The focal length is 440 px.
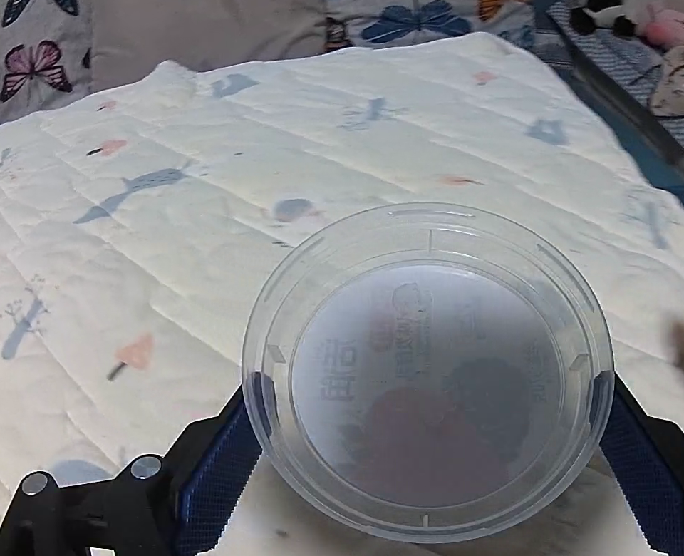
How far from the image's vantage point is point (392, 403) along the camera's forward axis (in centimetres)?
10.8

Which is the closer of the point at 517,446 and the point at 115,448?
the point at 517,446

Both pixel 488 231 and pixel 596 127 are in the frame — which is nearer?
pixel 488 231

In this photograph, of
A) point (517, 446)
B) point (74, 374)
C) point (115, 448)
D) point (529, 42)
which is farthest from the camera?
point (529, 42)

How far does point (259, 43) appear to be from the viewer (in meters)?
0.875

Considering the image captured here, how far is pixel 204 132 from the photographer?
337 mm

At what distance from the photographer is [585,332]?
0.102 m

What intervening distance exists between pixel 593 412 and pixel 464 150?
0.851 ft

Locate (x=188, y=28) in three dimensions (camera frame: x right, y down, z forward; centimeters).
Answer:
(-37.2, -54.3, 82.9)

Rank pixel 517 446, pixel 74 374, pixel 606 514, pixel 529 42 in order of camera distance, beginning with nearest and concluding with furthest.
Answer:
pixel 517 446 < pixel 606 514 < pixel 74 374 < pixel 529 42

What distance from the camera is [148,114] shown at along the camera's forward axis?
0.362 m

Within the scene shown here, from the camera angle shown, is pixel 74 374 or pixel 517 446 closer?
pixel 517 446

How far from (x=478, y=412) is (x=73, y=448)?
0.199m

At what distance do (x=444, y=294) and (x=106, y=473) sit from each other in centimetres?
18.1

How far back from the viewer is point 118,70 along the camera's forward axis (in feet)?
2.808

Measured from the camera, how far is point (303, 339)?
11.7cm

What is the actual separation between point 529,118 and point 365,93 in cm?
14.9

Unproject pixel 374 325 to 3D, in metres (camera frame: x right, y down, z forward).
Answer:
(0.008, 0.013, 0.116)

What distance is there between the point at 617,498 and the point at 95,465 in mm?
249

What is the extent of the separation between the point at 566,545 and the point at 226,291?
0.695 feet

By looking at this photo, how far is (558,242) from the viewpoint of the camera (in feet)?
0.823

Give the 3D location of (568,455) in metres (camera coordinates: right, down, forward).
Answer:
(0.054, 0.045, 0.092)

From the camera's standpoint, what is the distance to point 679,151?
744 mm
